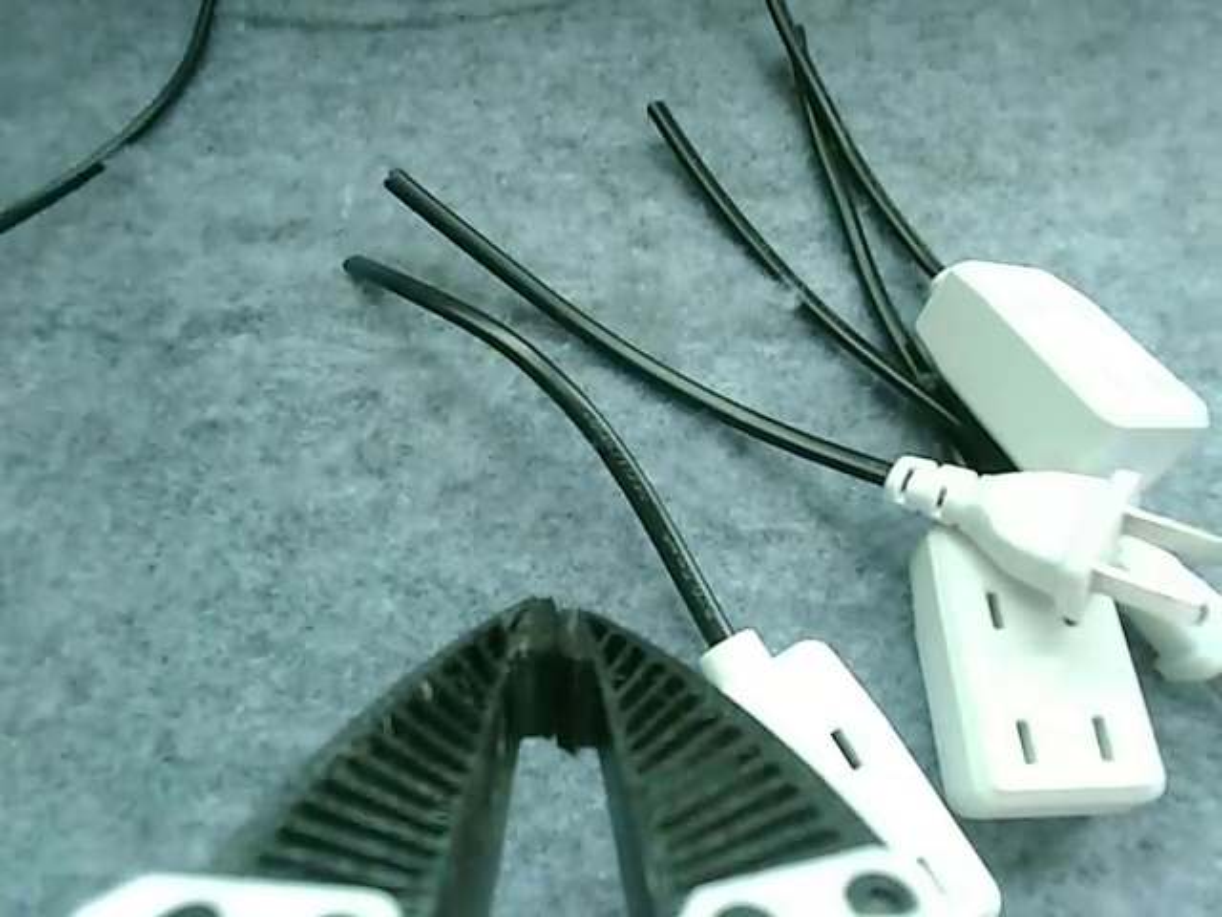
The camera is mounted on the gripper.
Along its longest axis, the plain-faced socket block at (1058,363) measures 6.0 cm.
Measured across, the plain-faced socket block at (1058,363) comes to 3.4 cm.
